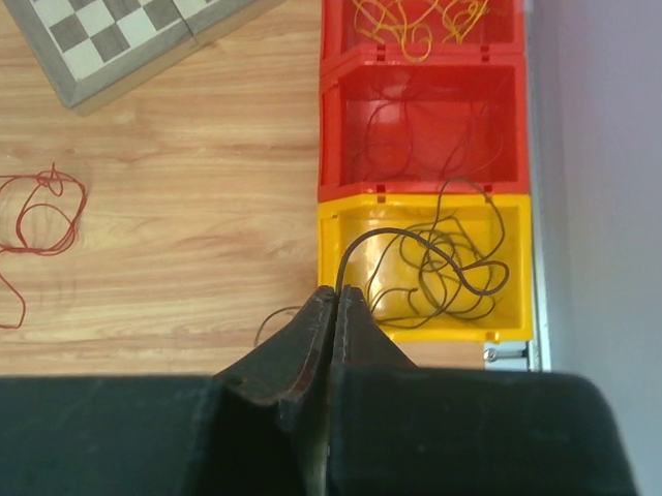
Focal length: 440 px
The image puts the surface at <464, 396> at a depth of 33 millimeters.
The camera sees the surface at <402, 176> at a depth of 439 millimeters.
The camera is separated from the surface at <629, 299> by 334 millimeters.
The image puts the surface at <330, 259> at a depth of 399 millimeters.
